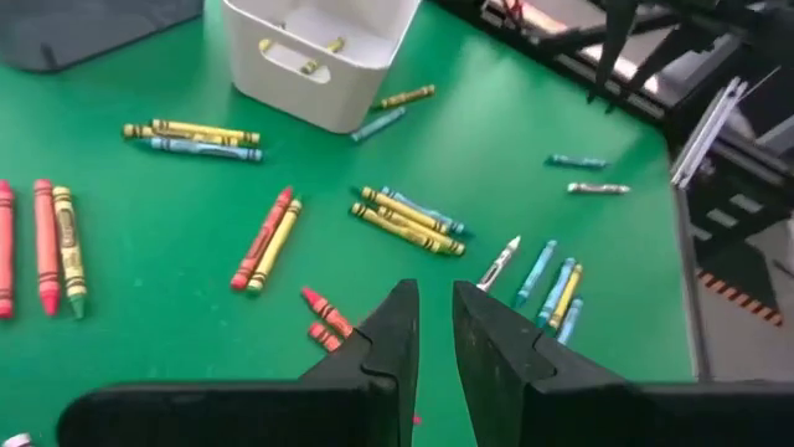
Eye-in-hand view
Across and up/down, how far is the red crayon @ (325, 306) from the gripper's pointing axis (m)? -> Go 0.061 m left and 0.086 m down.
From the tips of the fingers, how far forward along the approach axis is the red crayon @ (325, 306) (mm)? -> 139 mm or so.
